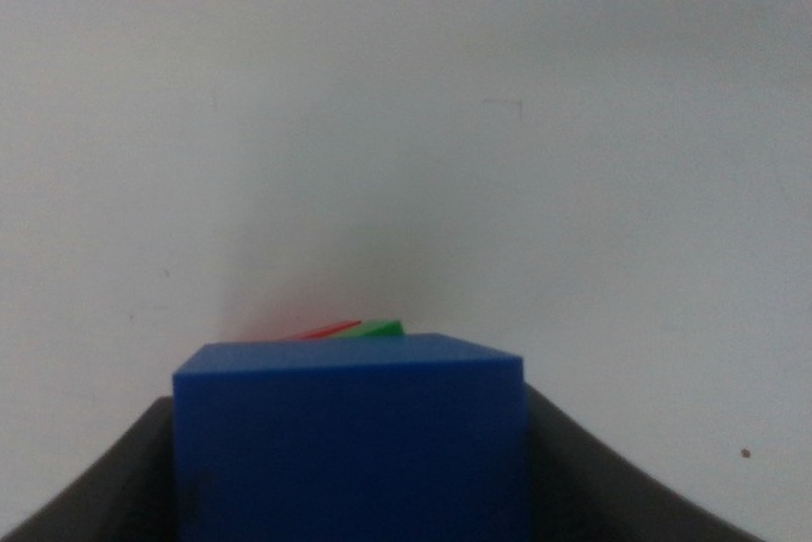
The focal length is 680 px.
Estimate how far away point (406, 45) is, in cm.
25.8
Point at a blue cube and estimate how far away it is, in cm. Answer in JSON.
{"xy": [349, 437], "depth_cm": 10.2}
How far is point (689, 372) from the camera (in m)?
0.251
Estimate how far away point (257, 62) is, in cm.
25.5
